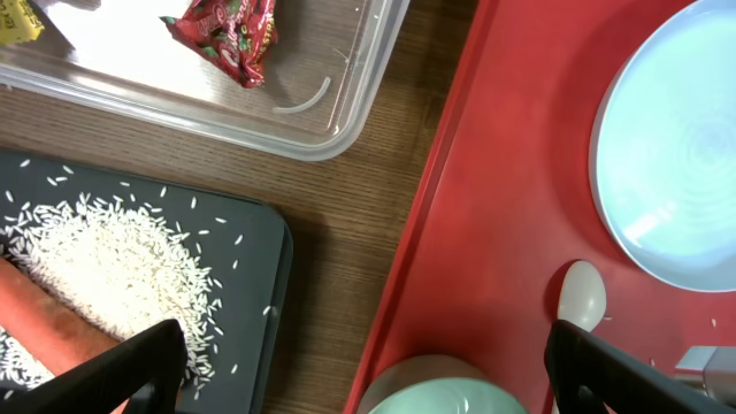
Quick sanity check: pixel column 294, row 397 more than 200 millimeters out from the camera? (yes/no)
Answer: Yes.
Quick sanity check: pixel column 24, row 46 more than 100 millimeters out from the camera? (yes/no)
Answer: Yes.
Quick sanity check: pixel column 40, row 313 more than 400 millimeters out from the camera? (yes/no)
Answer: No.
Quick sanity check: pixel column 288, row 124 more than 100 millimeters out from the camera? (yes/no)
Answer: Yes.
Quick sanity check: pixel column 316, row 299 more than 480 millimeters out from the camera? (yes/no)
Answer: No.
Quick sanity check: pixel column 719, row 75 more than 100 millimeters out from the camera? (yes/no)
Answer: Yes.
